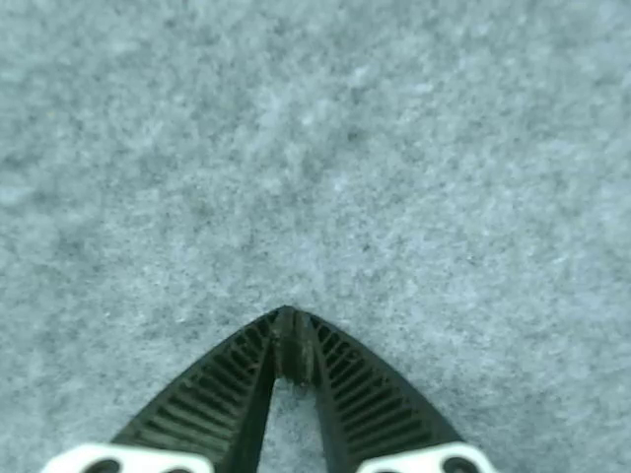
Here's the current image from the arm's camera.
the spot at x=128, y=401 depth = 0.123m
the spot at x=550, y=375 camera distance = 0.112m
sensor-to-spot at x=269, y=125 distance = 0.102m
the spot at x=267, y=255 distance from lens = 0.110m
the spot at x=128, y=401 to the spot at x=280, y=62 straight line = 0.098m
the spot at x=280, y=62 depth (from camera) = 0.098m
